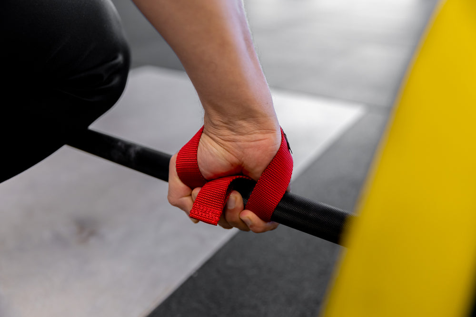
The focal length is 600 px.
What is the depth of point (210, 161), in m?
0.571
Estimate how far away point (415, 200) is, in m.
0.376
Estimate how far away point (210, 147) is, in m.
0.572
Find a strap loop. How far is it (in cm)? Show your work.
Pixel: (224, 185)
Edge pixels: (180, 179), (289, 183)
Size in the image = √((289 - 180)² + (183 - 179)²) = 109 px
Actual size ≈ 10.0 cm
Depth = focal length · actual size / size in the image = 600 · 10.0 / 109 = 55.0 cm
